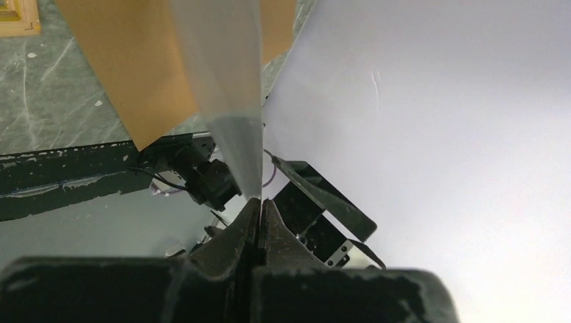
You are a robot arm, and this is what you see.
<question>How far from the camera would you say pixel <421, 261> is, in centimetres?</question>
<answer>Approximately 73.5 centimetres.</answer>
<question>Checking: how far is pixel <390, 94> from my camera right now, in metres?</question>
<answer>Approximately 0.706 metres.</answer>
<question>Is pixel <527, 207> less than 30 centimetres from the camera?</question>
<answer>No.</answer>
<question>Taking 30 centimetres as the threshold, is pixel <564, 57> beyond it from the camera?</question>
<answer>Yes.</answer>
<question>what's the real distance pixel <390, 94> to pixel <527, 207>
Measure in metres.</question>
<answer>Approximately 0.345 metres.</answer>
